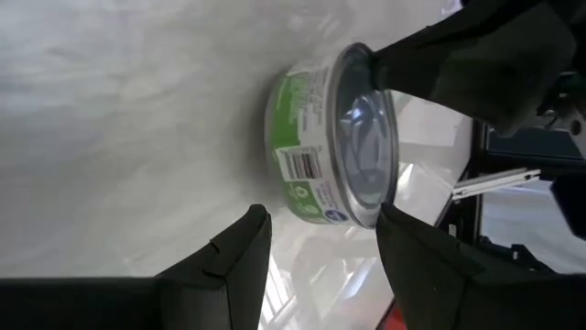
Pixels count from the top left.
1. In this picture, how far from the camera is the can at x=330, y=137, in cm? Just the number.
11
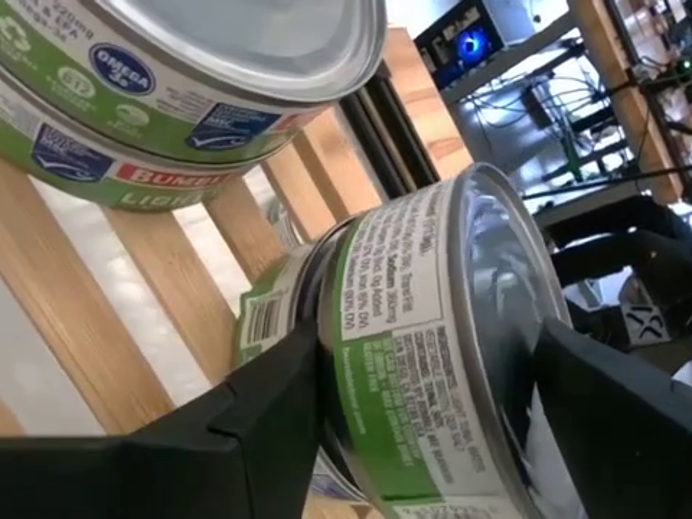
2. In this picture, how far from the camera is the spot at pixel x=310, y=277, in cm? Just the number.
11
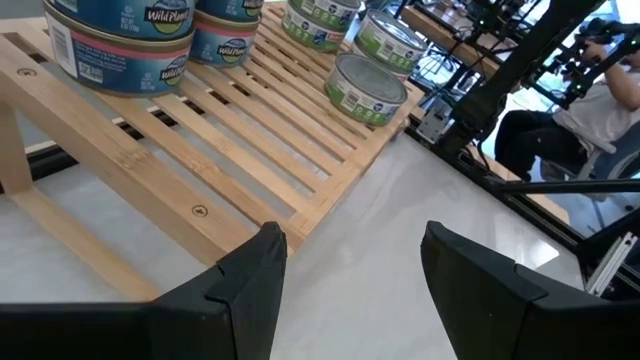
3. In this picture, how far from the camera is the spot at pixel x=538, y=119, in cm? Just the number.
201
